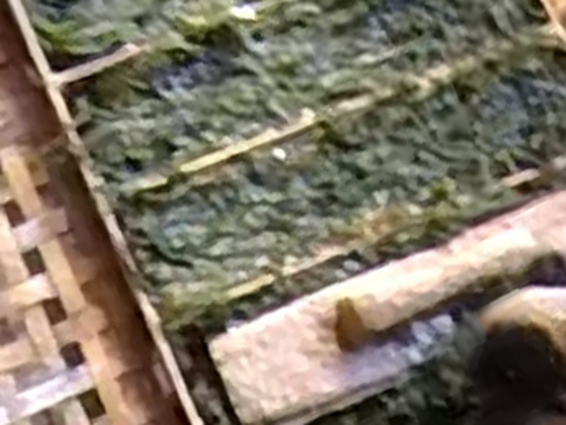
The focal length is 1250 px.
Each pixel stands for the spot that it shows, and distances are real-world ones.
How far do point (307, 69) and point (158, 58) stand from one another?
67 mm

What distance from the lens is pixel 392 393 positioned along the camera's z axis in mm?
520

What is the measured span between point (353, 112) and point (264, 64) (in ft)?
0.152

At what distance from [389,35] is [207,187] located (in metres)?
0.111

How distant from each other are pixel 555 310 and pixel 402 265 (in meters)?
0.132

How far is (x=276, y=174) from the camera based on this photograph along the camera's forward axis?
55.6 cm

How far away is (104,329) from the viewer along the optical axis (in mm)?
553

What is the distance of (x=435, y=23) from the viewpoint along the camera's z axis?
1.901 ft

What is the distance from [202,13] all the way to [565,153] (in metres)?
0.177

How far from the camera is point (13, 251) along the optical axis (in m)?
0.564

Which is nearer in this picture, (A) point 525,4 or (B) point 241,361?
(B) point 241,361

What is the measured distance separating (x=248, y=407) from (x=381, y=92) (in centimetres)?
15.4

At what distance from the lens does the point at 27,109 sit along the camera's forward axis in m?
0.578

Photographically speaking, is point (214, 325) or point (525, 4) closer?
point (214, 325)

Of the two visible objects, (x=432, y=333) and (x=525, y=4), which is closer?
(x=432, y=333)

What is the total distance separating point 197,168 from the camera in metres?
0.553

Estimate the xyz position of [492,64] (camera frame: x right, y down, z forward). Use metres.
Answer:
(0.097, -0.069, 0.576)

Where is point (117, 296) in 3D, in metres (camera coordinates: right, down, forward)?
(-0.072, 0.037, 0.555)

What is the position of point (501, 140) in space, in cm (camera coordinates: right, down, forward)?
(9.9, -3.3, 56.6)

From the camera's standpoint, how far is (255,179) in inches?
21.86

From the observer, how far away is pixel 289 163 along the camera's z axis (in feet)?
1.826
